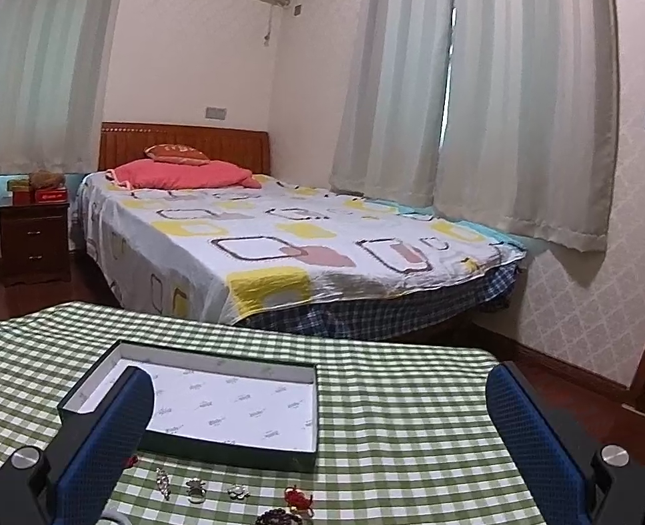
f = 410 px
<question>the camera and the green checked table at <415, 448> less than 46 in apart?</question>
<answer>Yes.</answer>
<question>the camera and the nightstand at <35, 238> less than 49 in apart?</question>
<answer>No.</answer>
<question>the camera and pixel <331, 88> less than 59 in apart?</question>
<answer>No.</answer>
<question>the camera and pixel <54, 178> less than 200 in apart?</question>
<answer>Yes.</answer>
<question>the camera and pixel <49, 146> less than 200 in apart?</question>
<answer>Yes.</answer>
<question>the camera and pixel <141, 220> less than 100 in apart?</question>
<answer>Yes.</answer>
